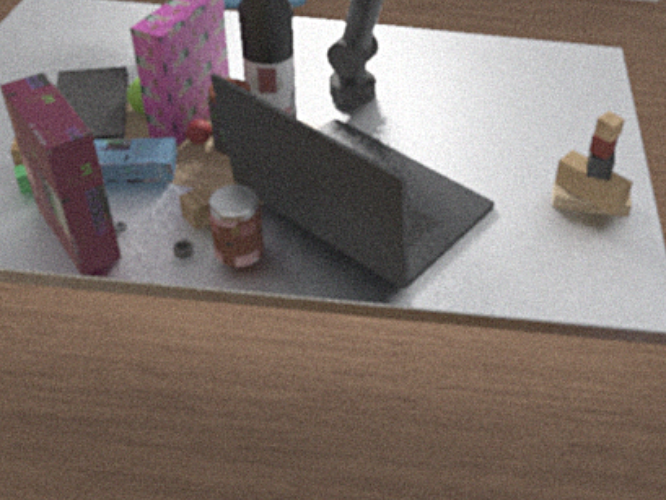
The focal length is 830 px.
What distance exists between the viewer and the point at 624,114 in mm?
1490

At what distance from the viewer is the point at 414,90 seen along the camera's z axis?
60.98 inches

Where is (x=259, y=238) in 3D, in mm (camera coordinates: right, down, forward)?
(-103, -18, 1213)

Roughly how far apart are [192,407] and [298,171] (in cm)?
115.9

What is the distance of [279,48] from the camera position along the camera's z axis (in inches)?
51.67

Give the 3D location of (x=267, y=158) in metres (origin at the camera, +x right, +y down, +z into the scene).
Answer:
(-0.094, -0.134, 1.224)

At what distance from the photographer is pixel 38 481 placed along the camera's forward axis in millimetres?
2064

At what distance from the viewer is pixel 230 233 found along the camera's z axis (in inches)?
46.32

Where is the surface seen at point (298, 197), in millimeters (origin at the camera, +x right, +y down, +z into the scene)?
(-49, -78, 1234)

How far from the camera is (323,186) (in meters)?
1.16

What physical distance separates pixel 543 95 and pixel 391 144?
0.34 m

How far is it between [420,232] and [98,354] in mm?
1325

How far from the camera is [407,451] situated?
207.9 cm

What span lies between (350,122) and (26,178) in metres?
0.53

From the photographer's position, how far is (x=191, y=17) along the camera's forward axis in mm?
1328

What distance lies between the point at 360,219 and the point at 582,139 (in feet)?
1.72

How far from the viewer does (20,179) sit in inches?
52.34
